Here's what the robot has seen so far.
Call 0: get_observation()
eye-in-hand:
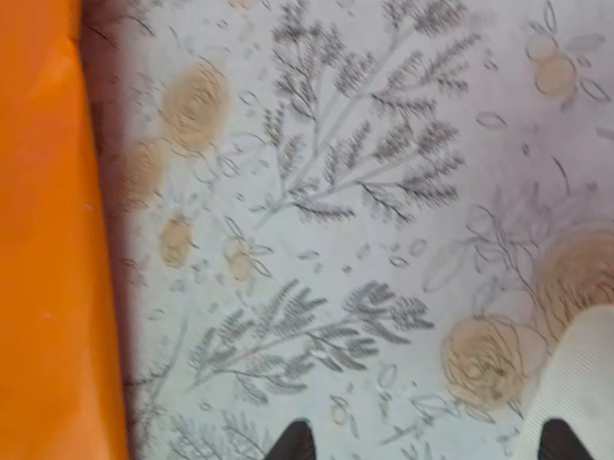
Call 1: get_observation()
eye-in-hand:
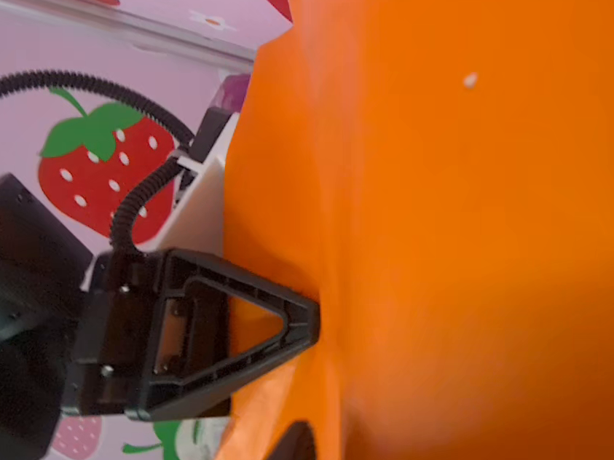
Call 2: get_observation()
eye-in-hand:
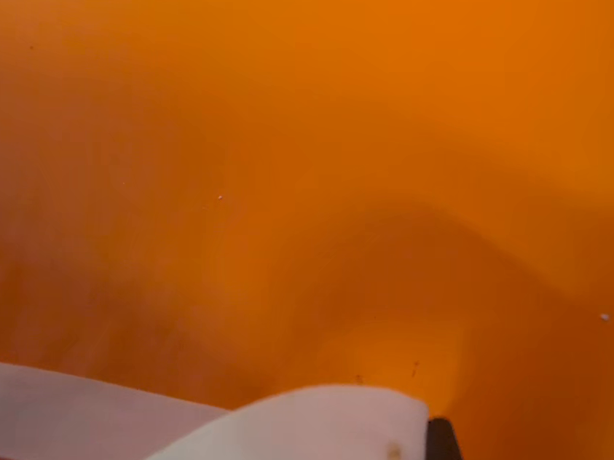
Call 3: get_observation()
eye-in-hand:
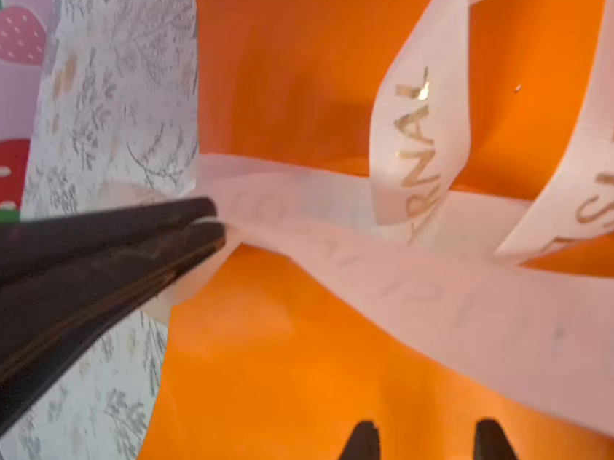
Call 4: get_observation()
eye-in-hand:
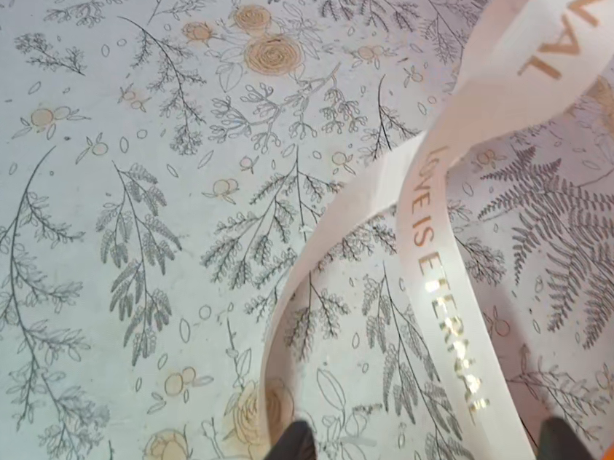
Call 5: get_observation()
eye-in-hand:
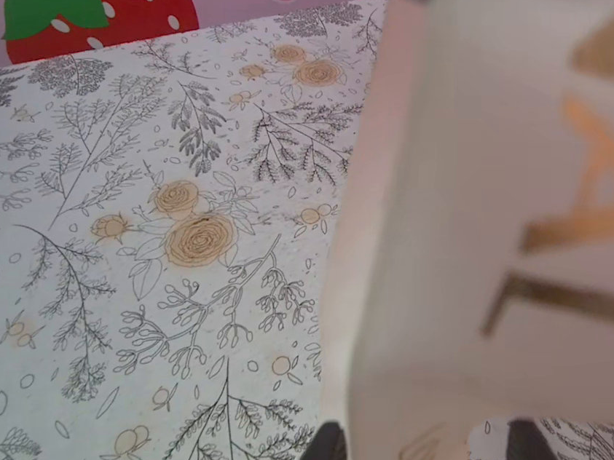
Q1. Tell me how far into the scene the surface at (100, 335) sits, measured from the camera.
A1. ~0.289 metres

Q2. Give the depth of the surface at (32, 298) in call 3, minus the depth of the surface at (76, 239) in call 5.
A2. -0.233 metres

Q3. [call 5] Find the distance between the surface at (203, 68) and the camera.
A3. ~0.443 metres

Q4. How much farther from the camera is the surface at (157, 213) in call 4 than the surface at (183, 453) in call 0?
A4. 0.066 metres

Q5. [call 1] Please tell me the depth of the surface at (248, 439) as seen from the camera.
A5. ~0.212 metres

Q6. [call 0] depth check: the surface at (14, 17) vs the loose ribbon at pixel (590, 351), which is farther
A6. the surface at (14, 17)

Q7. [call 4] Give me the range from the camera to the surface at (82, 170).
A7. ~0.309 metres

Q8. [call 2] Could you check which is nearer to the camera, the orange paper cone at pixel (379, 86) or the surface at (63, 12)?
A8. the orange paper cone at pixel (379, 86)

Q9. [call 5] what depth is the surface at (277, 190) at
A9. ~0.341 metres

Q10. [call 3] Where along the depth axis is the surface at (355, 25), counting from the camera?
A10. ~0.141 metres

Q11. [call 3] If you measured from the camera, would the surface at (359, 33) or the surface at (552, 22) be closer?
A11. the surface at (552, 22)

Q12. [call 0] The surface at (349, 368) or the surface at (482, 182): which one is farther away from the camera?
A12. the surface at (349, 368)

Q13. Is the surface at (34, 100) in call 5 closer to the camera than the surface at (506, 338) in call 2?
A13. no

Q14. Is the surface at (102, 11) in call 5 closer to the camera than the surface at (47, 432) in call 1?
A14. no

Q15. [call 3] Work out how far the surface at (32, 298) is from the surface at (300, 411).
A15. ~0.085 metres

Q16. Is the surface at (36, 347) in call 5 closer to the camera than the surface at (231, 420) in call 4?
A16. no

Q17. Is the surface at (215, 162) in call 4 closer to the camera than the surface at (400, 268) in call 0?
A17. no

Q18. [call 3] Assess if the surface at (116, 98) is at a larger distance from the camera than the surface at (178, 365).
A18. yes

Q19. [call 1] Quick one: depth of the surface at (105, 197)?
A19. ~0.778 metres

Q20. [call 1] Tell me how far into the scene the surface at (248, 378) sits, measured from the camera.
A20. ~0.208 metres

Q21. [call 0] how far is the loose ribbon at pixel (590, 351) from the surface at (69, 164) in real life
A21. ~0.216 metres

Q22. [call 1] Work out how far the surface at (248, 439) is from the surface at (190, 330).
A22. ~0.049 metres

